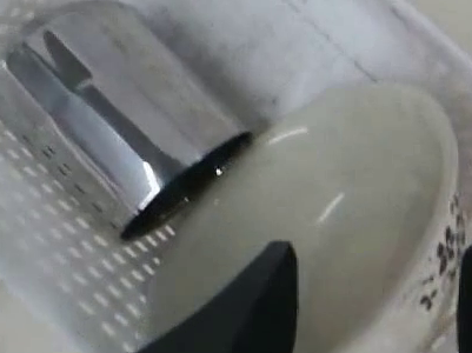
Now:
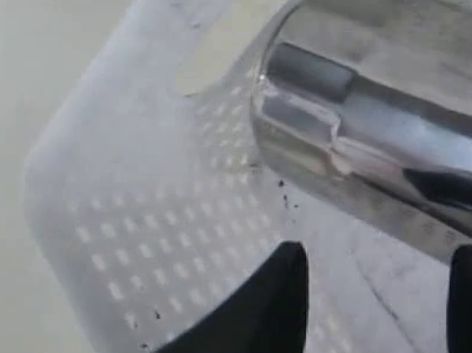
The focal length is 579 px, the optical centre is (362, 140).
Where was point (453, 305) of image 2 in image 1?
on the gripper
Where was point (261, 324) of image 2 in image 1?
on the gripper
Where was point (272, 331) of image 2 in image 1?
on the gripper
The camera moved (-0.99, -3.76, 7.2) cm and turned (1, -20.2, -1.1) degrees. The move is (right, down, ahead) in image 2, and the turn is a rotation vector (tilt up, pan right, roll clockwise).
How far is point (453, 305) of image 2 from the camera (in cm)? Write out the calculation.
Match in image 1: it moves with the camera, so can't triangulate
Depth ≈ 11.0 cm
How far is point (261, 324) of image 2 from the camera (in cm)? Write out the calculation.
Match in image 1: it moves with the camera, so can't triangulate
Depth ≈ 8.3 cm
